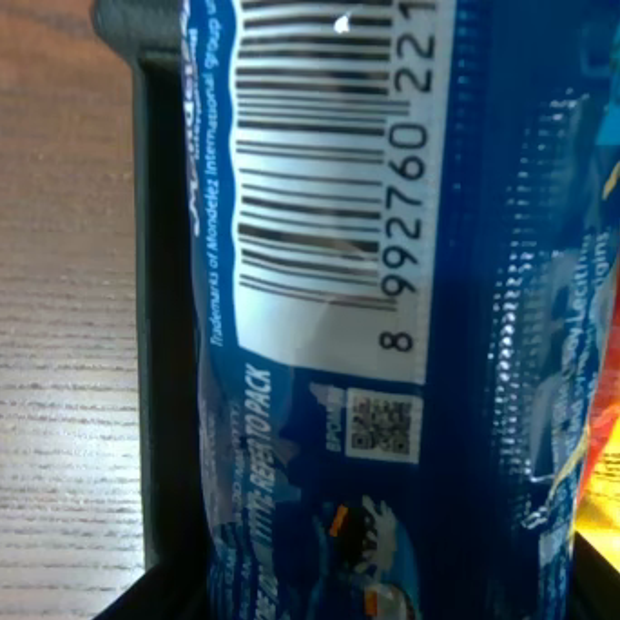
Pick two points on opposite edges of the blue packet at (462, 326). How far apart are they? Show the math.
Actual size ≈ 4.1 cm
Endpoints: (200, 326), (606, 326)
Size in the image = 606 − 200 = 406 px
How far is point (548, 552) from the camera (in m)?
0.061
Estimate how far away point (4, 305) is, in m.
0.162
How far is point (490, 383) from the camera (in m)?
0.054
